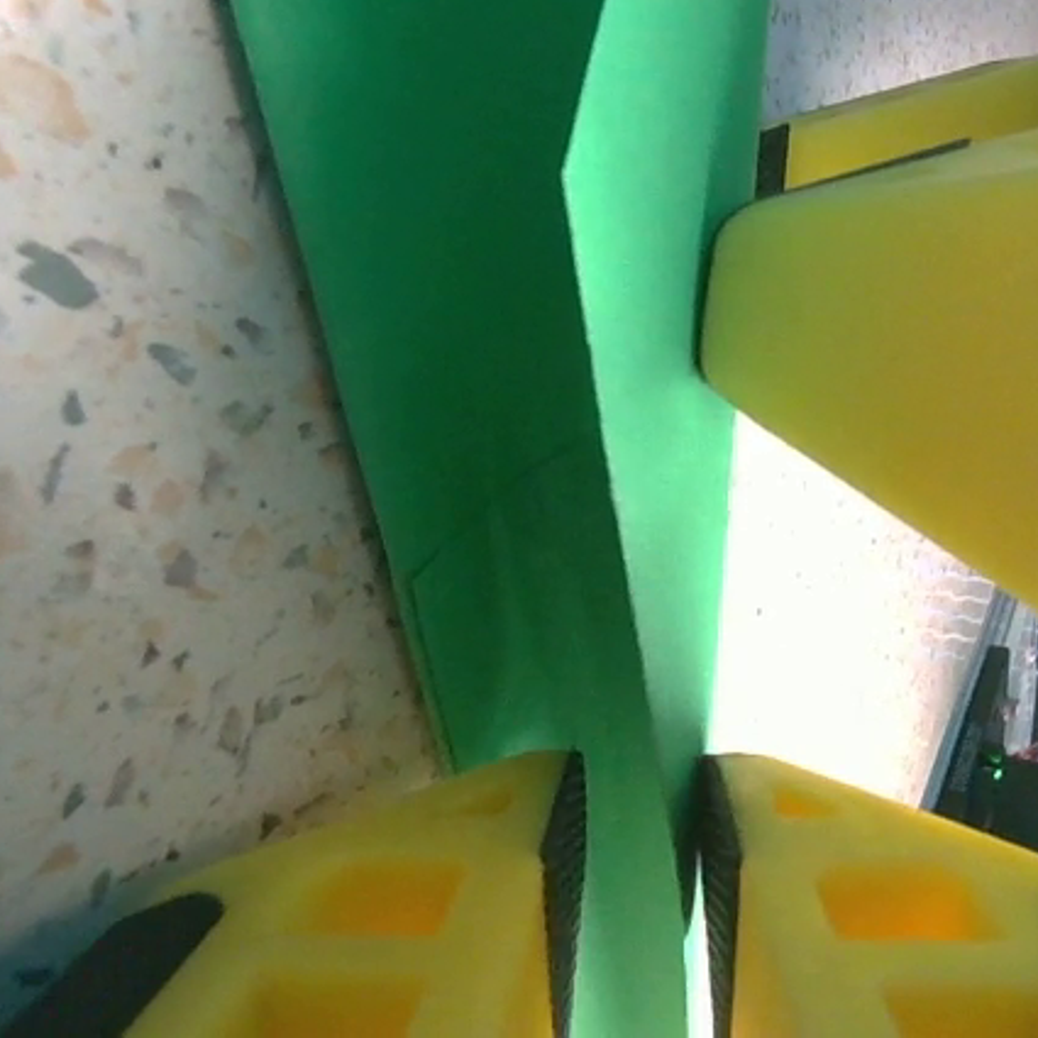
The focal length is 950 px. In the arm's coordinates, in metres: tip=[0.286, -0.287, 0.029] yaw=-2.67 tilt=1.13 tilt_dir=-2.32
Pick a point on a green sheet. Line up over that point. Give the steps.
Green sheet: pixel (501, 59)
Going straight down, the gripper lands at: (642, 799)
Offset right in the image ≈ -0.022 m
Offset up in the image ≈ 0.064 m
Image right, in the arm's axes = (cos(yaw), sin(yaw)) = (cos(-2.67), sin(-2.67)) = (-0.891, -0.454)
Image up, in the arm's axes = (-sin(yaw), cos(yaw)) = (0.454, -0.891)
Move = offset right · image right + offset up · image up = -0.022 · (-0.891, -0.454) + 0.064 · (0.454, -0.891) = (0.049, -0.047) m
New position = tip + move = (0.286, -0.287) + (0.049, -0.047) = (0.335, -0.334) m
Length of the move = √(0.049² + (-0.047)²) = 0.068 m
Lined up to begin with (within 0.02 m)? 0.068 ≥ 0.02, so no
